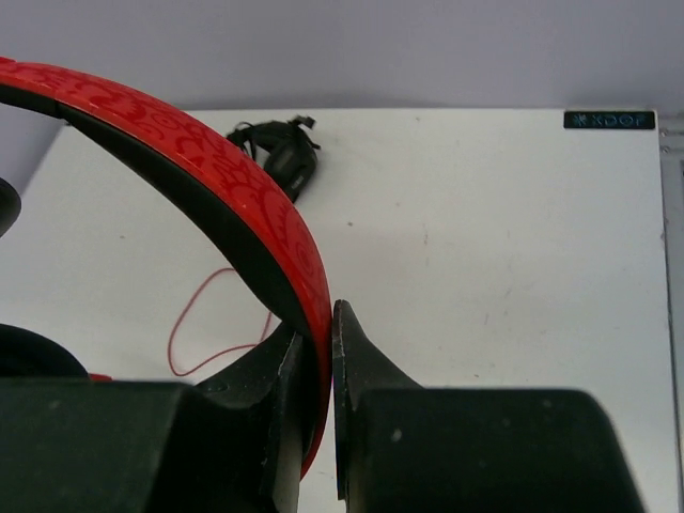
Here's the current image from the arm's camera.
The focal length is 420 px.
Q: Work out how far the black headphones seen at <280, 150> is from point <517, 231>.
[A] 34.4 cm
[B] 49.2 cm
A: A
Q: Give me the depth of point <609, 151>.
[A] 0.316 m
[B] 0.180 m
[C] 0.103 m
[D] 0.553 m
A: D
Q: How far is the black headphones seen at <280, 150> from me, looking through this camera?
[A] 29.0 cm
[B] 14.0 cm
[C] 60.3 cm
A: C
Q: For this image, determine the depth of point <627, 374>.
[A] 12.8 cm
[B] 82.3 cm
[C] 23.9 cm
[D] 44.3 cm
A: D
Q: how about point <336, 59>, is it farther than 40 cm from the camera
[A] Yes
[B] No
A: A
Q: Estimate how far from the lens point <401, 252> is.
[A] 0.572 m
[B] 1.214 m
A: A
